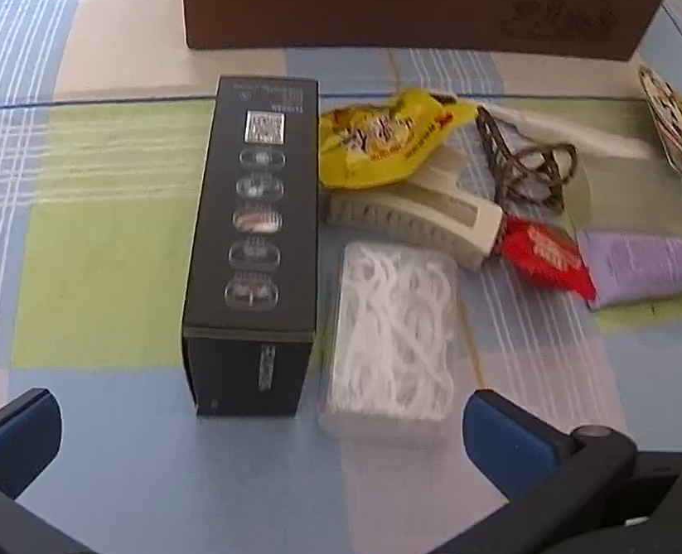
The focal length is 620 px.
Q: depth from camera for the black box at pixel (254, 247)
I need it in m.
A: around 0.211 m
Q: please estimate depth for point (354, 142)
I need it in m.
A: around 0.305 m
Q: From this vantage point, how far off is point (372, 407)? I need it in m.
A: around 0.246 m
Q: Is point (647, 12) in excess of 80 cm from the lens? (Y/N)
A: N
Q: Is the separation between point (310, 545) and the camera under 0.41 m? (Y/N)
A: Y
